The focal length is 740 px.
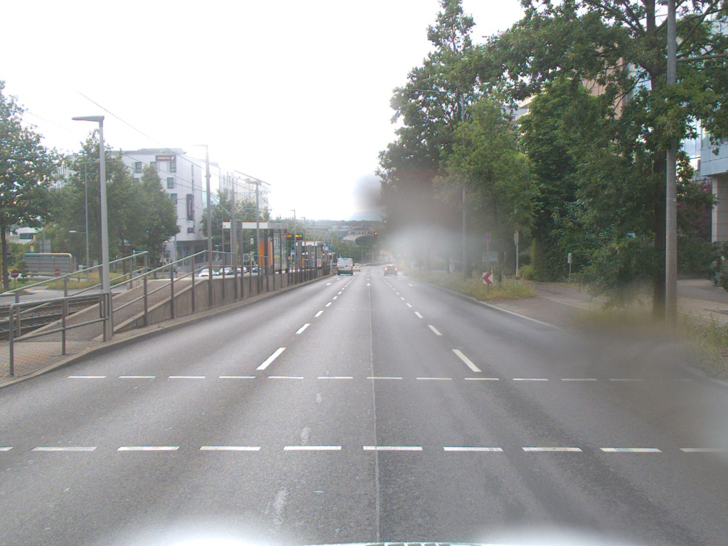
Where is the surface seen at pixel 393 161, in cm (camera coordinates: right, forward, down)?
(180, 4481, -645)

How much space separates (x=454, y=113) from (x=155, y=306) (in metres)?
30.6

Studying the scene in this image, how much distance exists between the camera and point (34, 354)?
40.6 ft

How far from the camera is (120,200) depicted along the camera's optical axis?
238 ft

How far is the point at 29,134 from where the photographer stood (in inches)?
2124

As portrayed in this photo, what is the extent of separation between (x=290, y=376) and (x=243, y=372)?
809 millimetres

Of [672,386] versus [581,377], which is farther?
[581,377]

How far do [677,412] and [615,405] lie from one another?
702 millimetres

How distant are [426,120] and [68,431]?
43.9 m

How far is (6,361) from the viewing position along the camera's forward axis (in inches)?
464

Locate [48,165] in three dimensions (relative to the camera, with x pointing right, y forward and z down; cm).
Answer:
(-2312, 5490, -752)

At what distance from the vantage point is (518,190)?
117 feet

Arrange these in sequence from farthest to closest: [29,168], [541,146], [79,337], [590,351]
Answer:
[29,168]
[541,146]
[79,337]
[590,351]

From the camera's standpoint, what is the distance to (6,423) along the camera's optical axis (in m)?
7.47

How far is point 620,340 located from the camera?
14743mm

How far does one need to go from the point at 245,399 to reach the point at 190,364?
133 inches

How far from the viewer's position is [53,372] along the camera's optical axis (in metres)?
10.8

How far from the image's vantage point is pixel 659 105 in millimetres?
13421

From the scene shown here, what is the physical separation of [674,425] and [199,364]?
23.9 ft

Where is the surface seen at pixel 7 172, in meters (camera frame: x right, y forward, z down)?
(-23.55, 49.60, -6.33)

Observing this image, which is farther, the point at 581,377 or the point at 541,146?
the point at 541,146

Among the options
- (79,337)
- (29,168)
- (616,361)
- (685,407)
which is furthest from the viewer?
(29,168)

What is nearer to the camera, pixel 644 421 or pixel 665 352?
pixel 644 421
